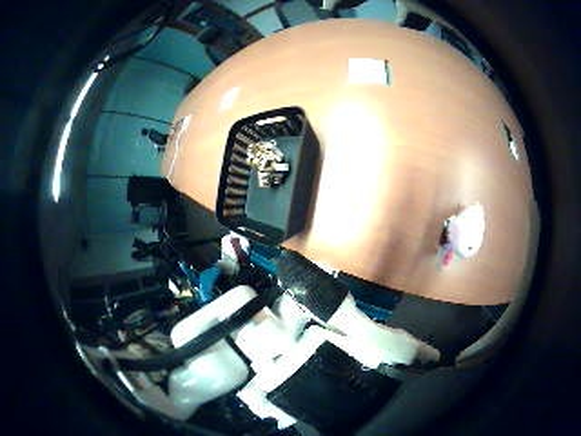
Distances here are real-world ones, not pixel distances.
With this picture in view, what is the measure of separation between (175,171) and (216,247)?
5.011 feet

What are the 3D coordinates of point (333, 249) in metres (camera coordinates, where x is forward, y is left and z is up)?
(0.392, -0.139, -0.108)

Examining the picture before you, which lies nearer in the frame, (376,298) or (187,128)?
(376,298)

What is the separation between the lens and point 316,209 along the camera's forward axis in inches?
16.46

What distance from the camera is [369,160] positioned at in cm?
33.2

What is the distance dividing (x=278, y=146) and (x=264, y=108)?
252mm

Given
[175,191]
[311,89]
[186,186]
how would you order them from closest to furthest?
[311,89] < [186,186] < [175,191]

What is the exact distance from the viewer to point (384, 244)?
1.043 ft

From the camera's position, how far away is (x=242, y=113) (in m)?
0.598

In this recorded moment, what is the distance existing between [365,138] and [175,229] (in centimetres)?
444.5

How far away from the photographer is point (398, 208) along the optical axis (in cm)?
29.7

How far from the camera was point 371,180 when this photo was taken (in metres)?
0.333

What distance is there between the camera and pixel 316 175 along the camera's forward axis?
41.5cm

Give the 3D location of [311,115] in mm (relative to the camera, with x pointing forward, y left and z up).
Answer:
(413, -86, 349)

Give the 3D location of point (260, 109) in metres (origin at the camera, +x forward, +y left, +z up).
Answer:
(0.533, 0.124, 0.487)

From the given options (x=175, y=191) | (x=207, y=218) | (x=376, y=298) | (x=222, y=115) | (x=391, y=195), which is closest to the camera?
(x=391, y=195)

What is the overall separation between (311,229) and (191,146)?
119.4 cm

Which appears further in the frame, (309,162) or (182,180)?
(182,180)

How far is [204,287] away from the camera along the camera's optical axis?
57.1 cm

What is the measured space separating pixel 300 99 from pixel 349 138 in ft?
0.891

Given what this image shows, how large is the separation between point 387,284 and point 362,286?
0.321 ft

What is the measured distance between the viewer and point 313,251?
1.396 feet

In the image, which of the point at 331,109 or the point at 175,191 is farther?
the point at 175,191
